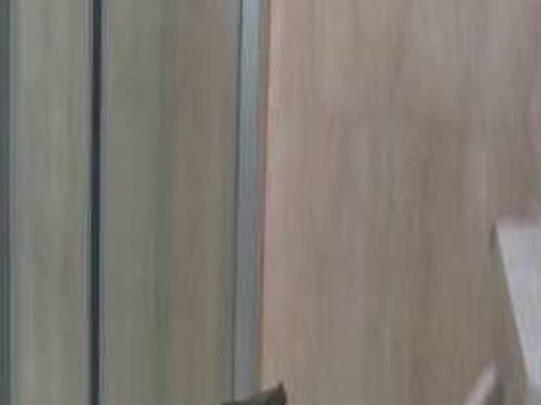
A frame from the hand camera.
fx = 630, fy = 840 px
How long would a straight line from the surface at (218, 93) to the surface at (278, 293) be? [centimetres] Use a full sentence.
In the real scene, the surface at (218, 93) and the surface at (278, 293) are separated by 22.2 cm, point to point.
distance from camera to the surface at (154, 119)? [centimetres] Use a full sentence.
Looking through the camera, the surface at (154, 119) is about 80.4 cm away.
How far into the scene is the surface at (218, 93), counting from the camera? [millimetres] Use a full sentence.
The z-distance from the camera to the surface at (218, 93) is 883 mm.
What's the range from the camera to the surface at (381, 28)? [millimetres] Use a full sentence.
The estimated depth of the surface at (381, 28) from the camera is 843 mm.
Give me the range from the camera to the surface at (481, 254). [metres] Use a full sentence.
The estimated depth of the surface at (481, 254) from the camera is 0.838 m.
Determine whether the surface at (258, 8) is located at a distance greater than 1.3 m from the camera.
nope
